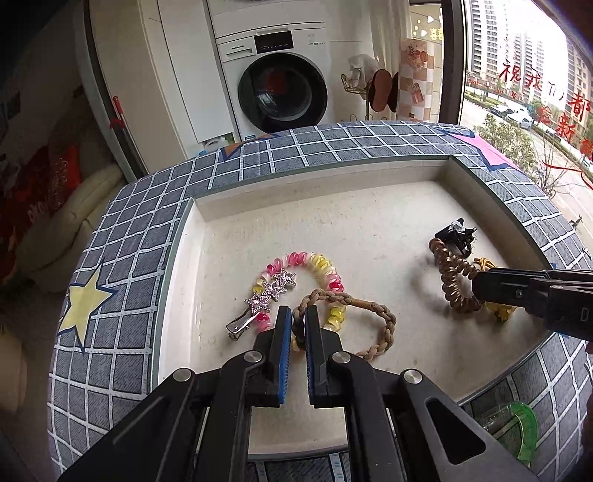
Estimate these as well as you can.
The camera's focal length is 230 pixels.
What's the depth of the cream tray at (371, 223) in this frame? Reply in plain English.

The scene depth at the cream tray at (371, 223) is 0.191 m.

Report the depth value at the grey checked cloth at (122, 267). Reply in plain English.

Looking through the camera, the grey checked cloth at (122, 267) is about 0.203 m away.

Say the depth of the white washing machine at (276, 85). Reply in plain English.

Relative to the camera, the white washing machine at (276, 85) sits at a depth of 0.939 m.

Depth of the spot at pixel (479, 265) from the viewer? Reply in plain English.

From where the picture was taken, the spot at pixel (479, 265) is about 0.133 m away.

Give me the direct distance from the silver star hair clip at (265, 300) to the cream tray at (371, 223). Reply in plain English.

Straight-line distance, the silver star hair clip at (265, 300) to the cream tray at (371, 223): 0.112 m.

